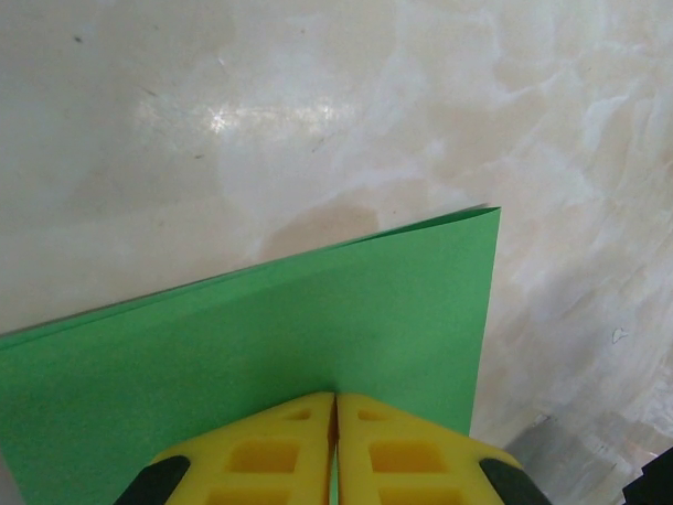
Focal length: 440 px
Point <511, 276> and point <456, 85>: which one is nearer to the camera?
Between point <511, 276> and point <456, 85>, the one that comes first in depth is point <456, 85>.

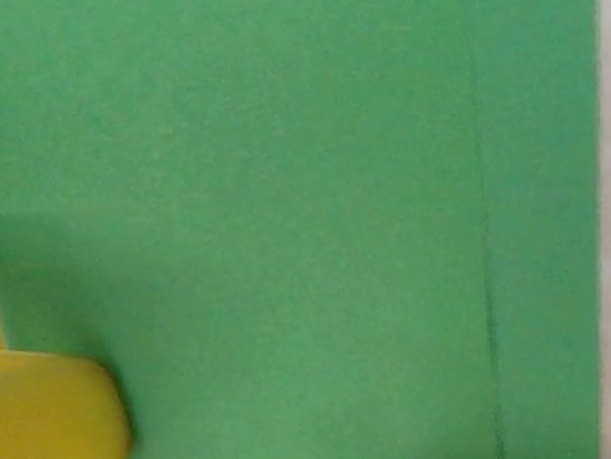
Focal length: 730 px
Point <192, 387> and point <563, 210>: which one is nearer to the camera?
Between point <192, 387> and point <563, 210>, the one that comes first in depth is point <563, 210>.

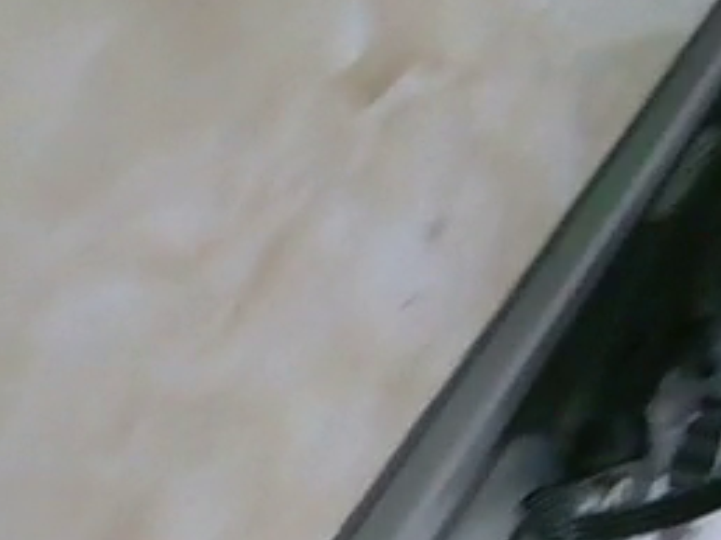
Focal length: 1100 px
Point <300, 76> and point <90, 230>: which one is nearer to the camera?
Between point <300, 76> and point <90, 230>, the one that comes first in depth is point <90, 230>.

